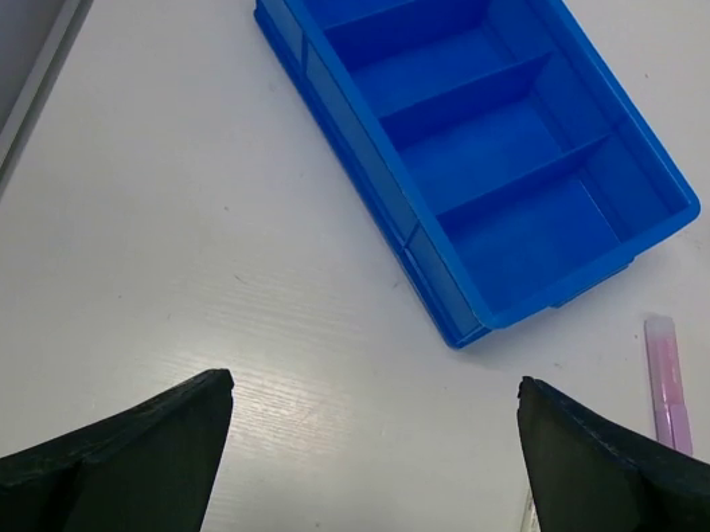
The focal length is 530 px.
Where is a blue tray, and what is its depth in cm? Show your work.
Position in the image: (483, 204)
Edges: (355, 185), (590, 46)
Size in the image = sqrt((590 - 355)^2 + (185 - 46)^2) = 273 px
Real size ≈ 20.5 cm
Depth = focal length * real size / size in the image = 530 * 20.5 / 273 = 39.8 cm
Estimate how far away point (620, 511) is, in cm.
8.1
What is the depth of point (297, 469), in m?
0.362
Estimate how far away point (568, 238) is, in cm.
44.4
